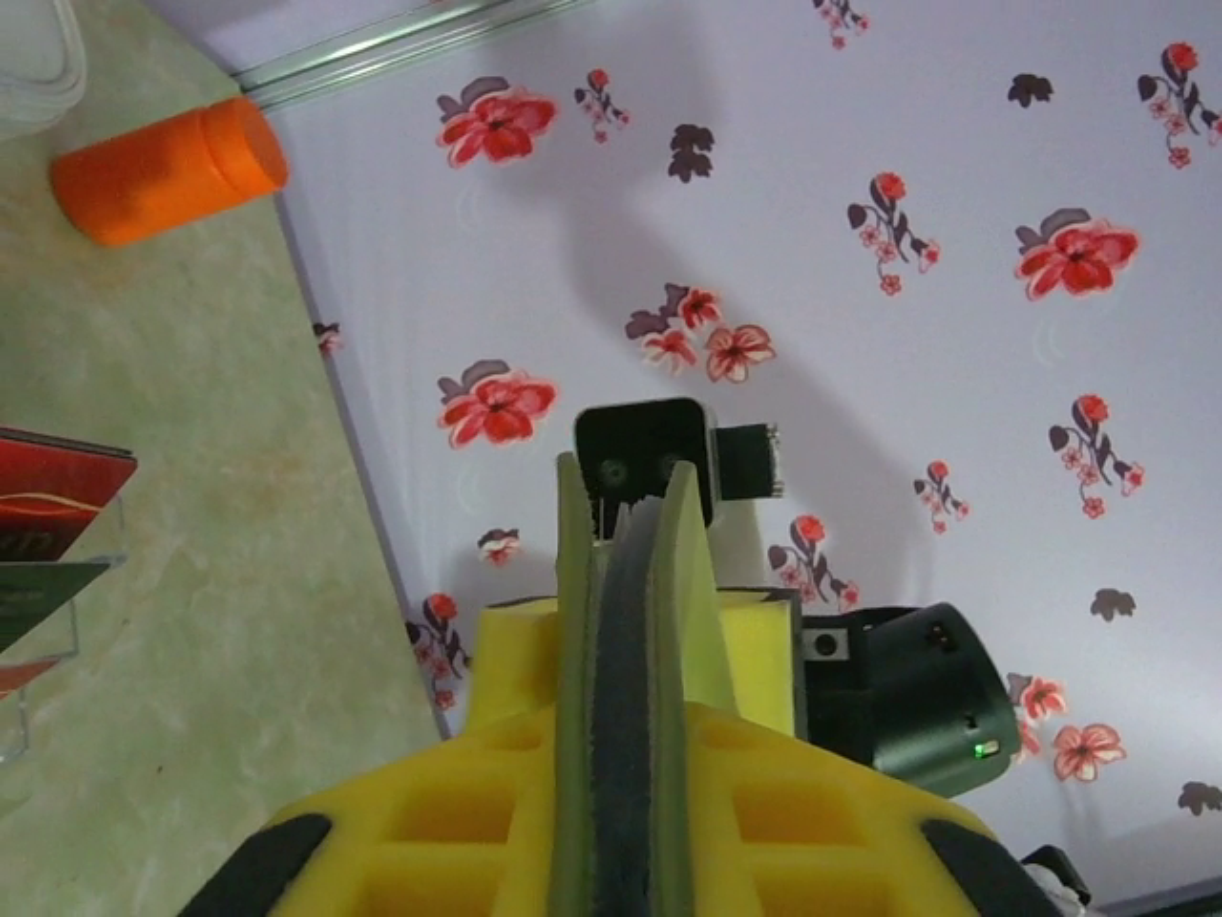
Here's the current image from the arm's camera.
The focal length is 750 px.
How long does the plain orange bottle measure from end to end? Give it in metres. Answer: 0.119 meters
